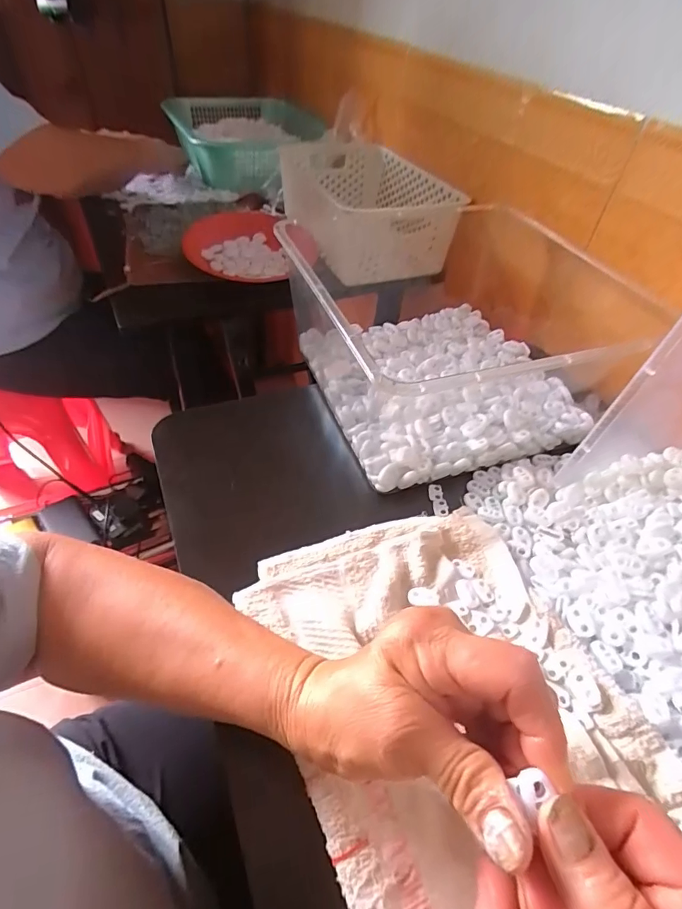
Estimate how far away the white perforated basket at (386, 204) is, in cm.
78.5
